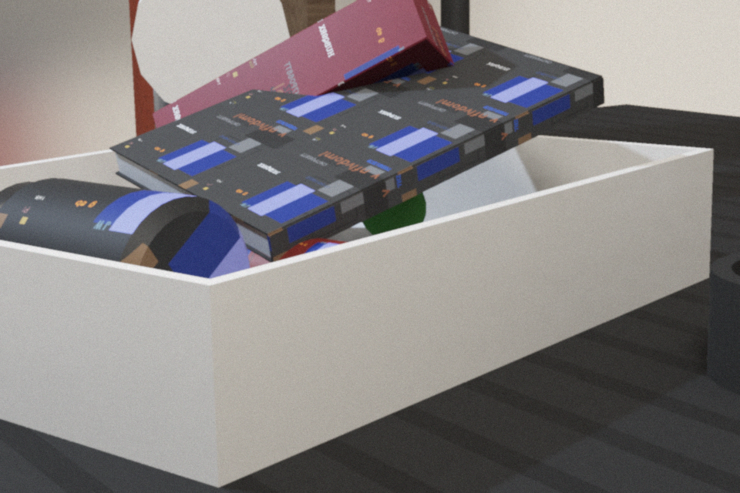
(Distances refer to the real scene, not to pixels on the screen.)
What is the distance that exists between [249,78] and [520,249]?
0.755ft

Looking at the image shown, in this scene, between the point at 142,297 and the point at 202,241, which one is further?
the point at 202,241

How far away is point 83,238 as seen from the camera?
1.956ft

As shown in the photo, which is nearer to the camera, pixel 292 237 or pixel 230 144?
pixel 292 237

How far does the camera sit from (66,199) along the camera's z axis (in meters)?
0.623

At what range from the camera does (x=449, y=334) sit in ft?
1.975

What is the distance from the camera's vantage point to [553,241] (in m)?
0.661

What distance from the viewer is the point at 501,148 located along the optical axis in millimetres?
714

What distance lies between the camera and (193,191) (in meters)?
0.685

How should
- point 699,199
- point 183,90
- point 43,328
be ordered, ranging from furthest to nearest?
point 183,90 → point 699,199 → point 43,328

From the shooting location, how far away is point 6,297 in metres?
0.561

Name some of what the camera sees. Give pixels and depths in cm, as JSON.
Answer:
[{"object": "book", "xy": [356, 141], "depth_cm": 71.2}]

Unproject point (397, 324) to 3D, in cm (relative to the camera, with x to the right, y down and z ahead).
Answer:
(1.1, 3.2, 57.2)

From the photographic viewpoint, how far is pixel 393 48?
2.484ft

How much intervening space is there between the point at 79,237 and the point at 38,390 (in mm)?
74

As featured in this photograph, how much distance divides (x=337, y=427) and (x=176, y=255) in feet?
0.354

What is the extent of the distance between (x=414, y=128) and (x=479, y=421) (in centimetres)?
20.4

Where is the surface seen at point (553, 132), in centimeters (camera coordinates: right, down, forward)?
(19.2, -11.9, 144.9)
